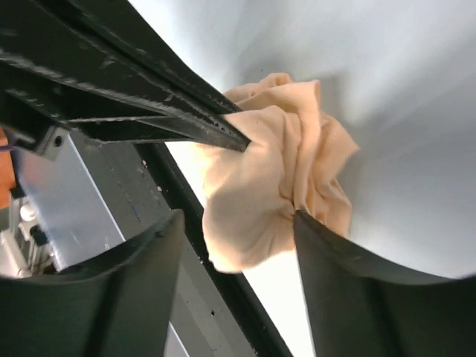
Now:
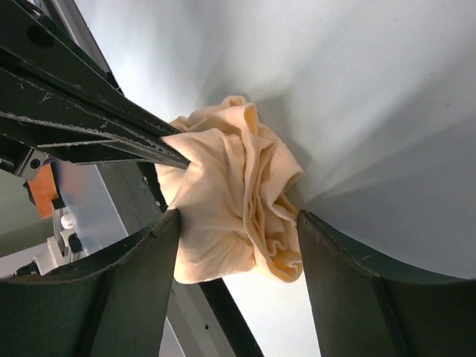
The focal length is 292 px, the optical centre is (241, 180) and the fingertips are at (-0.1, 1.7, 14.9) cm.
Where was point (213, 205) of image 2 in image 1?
[269, 186]
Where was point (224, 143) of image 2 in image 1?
[286, 121]
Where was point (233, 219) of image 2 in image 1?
[282, 201]
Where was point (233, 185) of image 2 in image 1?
[288, 165]
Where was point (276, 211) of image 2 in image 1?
[331, 190]
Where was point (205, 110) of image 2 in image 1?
[248, 87]
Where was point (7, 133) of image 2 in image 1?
[43, 103]
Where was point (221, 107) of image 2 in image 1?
[266, 84]
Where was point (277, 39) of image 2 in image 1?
[334, 16]
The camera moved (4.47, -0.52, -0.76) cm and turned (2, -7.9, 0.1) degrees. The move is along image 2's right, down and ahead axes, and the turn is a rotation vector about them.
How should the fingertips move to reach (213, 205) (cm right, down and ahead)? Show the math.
Match in image 1: (269, 186)
Lens distortion: small
Corrected for the turn = (269, 186) rotated by (-2, 7.9, -0.1) degrees = (311, 196)
Disparity in x = 311 - 213 = 98 px
Pixels from centre = 311 - 241 = 70 px
Depth = (focal length · move right - pixels from centre · move ahead) / disparity = (292 · 4.47 - 70 · (-0.76)) / 98 = (1305.24 - (-53.2)) / 98 = 1358.44 / 98 = 13.9 cm
Right of the camera = (x - centre x) · depth / focal length = (213 - 241) · 13.9 / 292 = -1.3 cm
Down from the camera = (y - centre y) · depth / focal length = (205 - 180) · 13.9 / 292 = 1.2 cm
Offset = (right, down, depth) - fingertips = (-1.3, 1.2, 13.9) - (-0.1, 1.7, 14.9) = (-1.2, -0.5, -1.0) cm
Is that point where the fingertips would close? maybe
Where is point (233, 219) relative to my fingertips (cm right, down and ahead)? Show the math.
Match in image 1: (282, 201)
Lens distortion: small
Corrected for the turn = (282, 201) rotated by (-2, 7.9, -0.1) degrees = (324, 212)
Disparity in x = 324 - 233 = 91 px
Pixels from centre = 324 - 241 = 83 px
Depth = (focal length · move right - pixels from centre · move ahead) / disparity = (292 · 4.47 - 83 · (-0.76)) / 91 = (1305.24 - (-63.08)) / 91 = 1368.32 / 91 = 15.0 cm
Right of the camera = (x - centre x) · depth / focal length = (233 - 241) · 15.0 / 292 = -0.4 cm
Down from the camera = (y - centre y) · depth / focal length = (219 - 180) · 15.0 / 292 = 2.0 cm
Offset = (right, down, depth) - fingertips = (-0.4, 2.0, 15.0) - (-0.1, 1.7, 14.9) = (-0.3, 0.3, 0.1) cm
Is that point where the fingertips would close? yes
